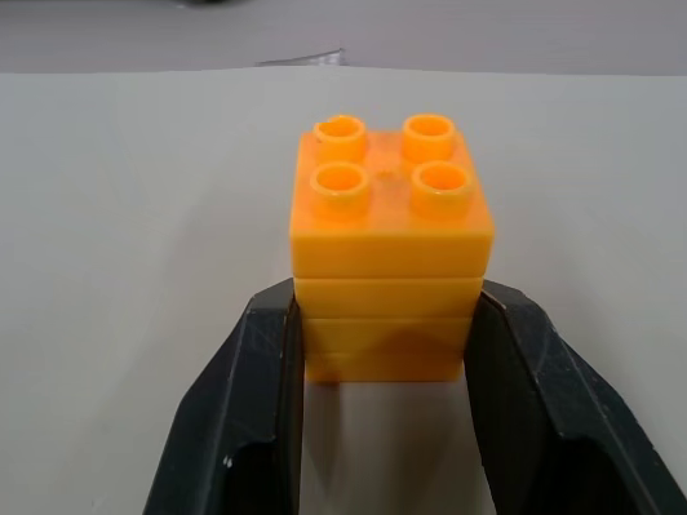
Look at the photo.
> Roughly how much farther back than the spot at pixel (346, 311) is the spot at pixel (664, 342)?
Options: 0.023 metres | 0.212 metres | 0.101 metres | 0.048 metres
0.023 metres
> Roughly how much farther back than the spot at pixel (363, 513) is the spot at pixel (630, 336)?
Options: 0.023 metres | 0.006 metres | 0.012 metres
0.023 metres
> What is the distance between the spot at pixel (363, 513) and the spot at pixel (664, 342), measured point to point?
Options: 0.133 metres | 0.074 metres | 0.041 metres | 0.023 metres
0.074 metres
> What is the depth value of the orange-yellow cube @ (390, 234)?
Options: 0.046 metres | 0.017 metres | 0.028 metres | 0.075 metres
0.075 metres
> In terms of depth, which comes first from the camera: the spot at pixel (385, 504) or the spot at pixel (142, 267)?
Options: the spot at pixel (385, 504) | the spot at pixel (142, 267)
the spot at pixel (385, 504)
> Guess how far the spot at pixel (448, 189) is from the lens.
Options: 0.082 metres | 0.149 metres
0.082 metres
